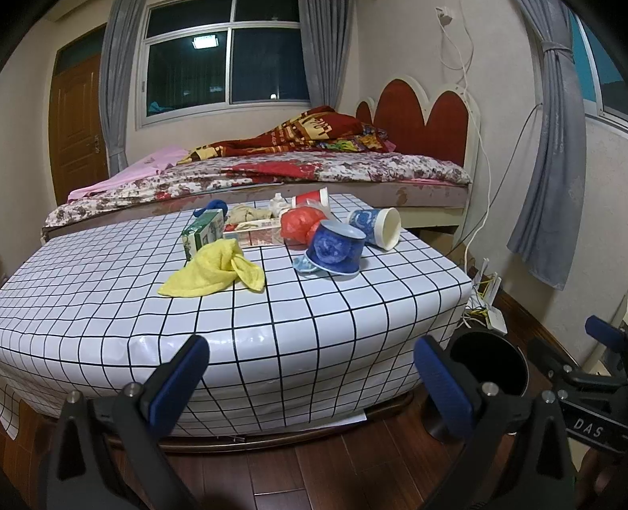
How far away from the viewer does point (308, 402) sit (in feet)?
1.10

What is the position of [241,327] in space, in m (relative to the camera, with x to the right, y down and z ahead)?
(-0.081, 0.080, 0.257)

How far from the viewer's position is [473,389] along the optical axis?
0.200ft

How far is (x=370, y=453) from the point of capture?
1.435 ft

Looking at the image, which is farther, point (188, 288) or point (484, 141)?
point (484, 141)

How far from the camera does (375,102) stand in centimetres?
169.8

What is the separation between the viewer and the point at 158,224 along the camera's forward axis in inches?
22.53

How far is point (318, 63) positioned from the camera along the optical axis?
172.4 cm

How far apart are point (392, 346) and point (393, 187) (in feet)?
2.38

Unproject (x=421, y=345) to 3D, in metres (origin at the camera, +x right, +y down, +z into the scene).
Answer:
(0.050, 0.041, 0.099)

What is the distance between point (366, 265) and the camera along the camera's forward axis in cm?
37.5

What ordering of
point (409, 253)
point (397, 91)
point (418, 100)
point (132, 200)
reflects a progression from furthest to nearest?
1. point (397, 91)
2. point (418, 100)
3. point (132, 200)
4. point (409, 253)

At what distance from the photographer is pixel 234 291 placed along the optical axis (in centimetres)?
31.8

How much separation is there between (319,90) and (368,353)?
2.25 m

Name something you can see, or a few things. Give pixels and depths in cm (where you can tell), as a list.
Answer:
- black bin (490, 366): 48.6 cm
- yellow cloth (216, 270): 31.3 cm
- red plastic bag (298, 228): 40.1 cm
- red cup (314, 196)
- upturned blue paper cup (335, 250): 32.2 cm
- green carton (202, 236): 38.7 cm

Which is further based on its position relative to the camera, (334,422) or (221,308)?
(334,422)

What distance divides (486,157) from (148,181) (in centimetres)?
142.3

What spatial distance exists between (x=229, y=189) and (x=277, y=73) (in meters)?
1.83
